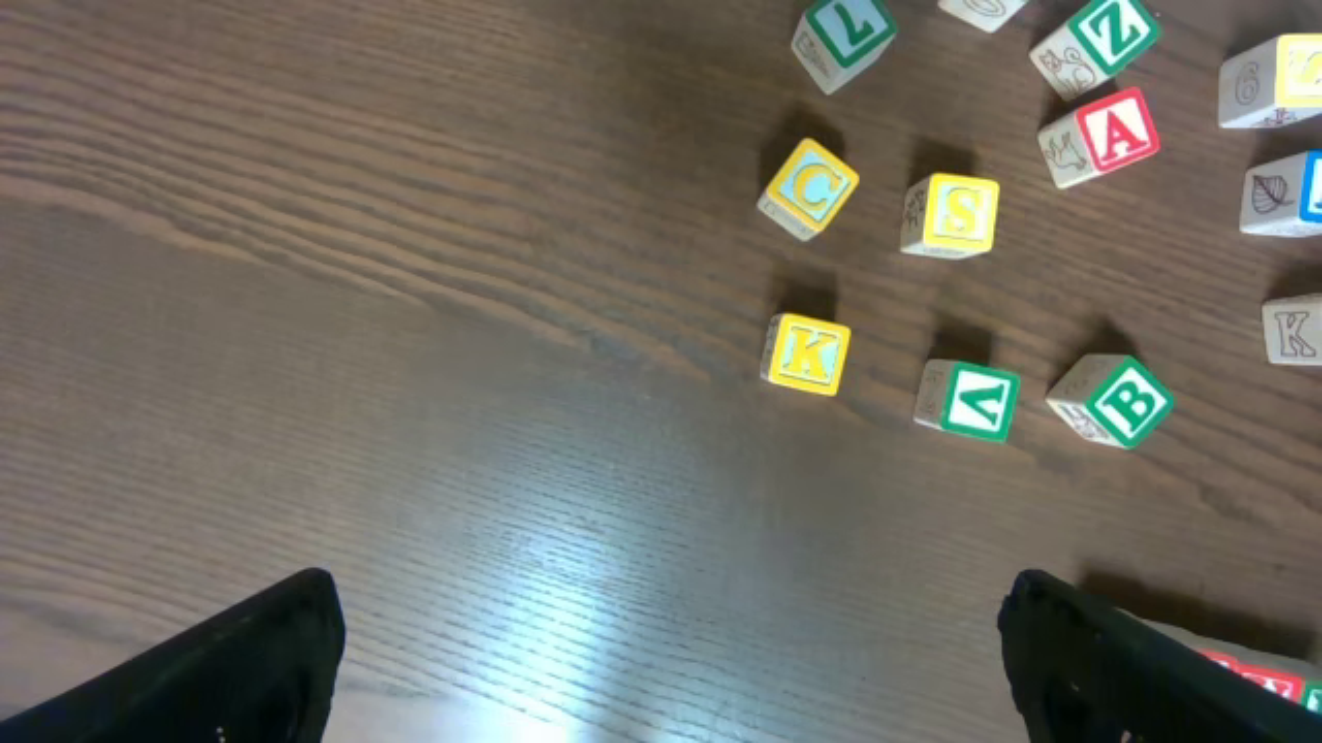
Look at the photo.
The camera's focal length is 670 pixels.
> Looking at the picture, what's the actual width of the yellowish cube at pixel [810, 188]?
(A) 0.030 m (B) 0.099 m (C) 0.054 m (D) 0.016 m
A
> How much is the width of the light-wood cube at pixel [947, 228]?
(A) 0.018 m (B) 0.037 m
B
